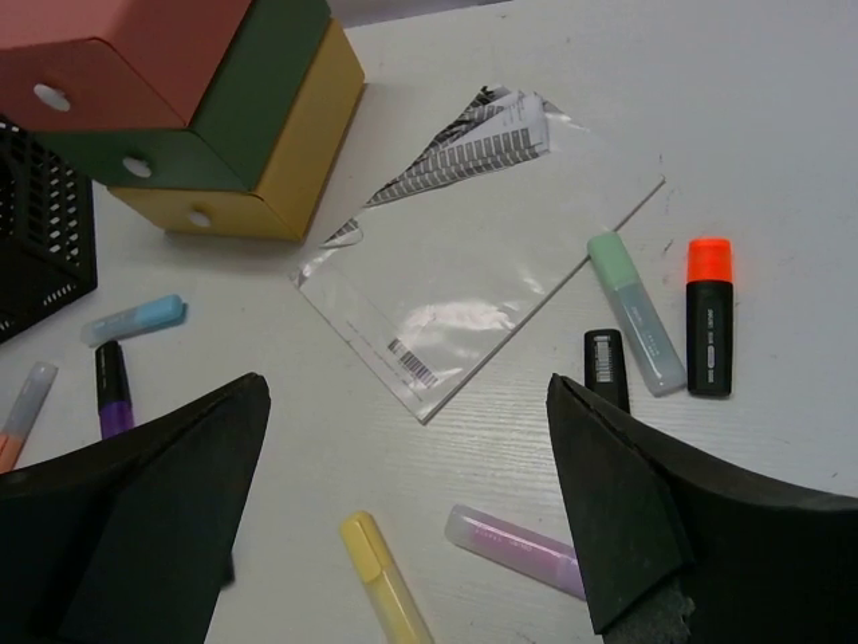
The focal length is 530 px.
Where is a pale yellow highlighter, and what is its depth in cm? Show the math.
Pixel: (404, 624)
Endpoints: (366, 590), (399, 575)
Apparent size = √((399 − 366)² + (590 − 575)²) = 36 px
Real size ≈ 2.3 cm
Depth = focal length × real size / apparent size = 530 × 2.3 / 36 = 33.9 cm
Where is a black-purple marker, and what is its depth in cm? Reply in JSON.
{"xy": [111, 379], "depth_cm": 47.4}
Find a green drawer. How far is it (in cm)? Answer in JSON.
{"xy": [221, 153], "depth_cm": 38.3}
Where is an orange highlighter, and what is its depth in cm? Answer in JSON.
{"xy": [34, 392], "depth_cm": 50.5}
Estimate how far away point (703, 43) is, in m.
0.43
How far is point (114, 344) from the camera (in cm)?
49.8
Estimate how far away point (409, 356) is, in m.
0.40
